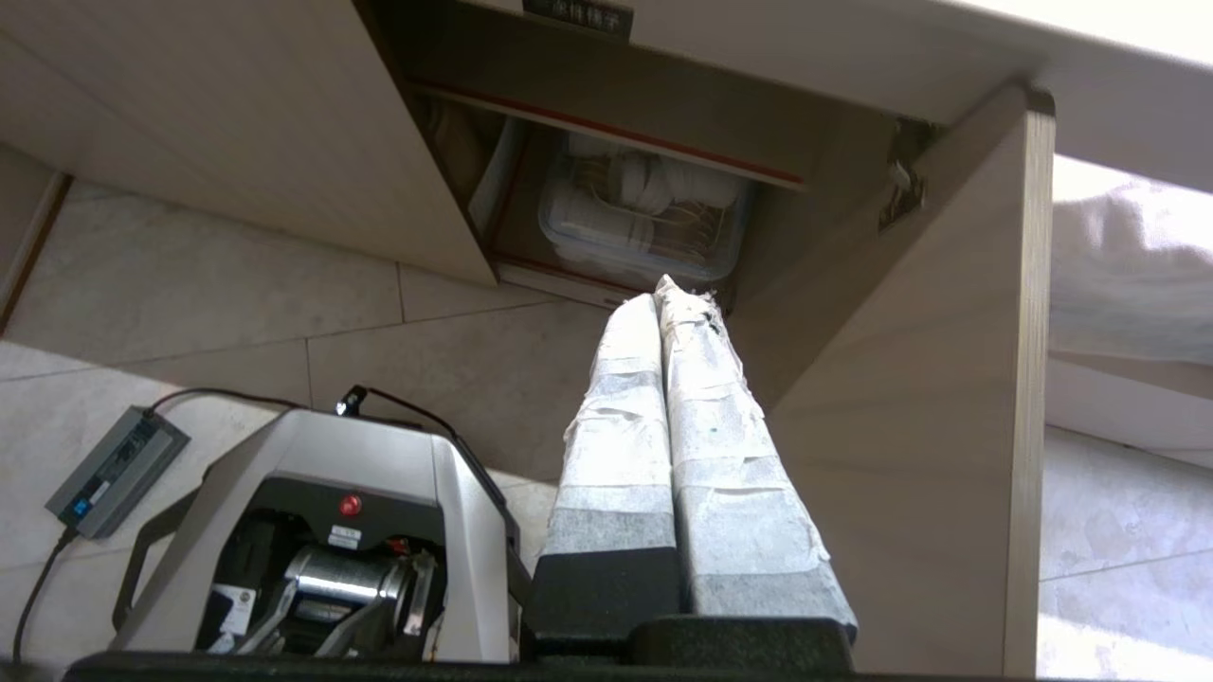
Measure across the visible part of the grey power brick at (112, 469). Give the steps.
Real span ≈ 11.3 cm
Opposite edges: (91, 451), (143, 496)
Span in the image = sqrt((143 - 91)^2 + (496 - 451)^2) = 69 px
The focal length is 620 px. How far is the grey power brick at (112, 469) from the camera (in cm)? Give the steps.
Distance = focal length * real span / span in the image = 620 * 11.3 / 69 = 101.5 cm
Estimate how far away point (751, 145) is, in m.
0.73
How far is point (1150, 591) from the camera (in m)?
1.21
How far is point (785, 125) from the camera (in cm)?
73.9
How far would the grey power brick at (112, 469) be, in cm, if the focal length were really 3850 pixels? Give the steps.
Distance = focal length * real span / span in the image = 3850 * 11.3 / 69 = 630.5 cm
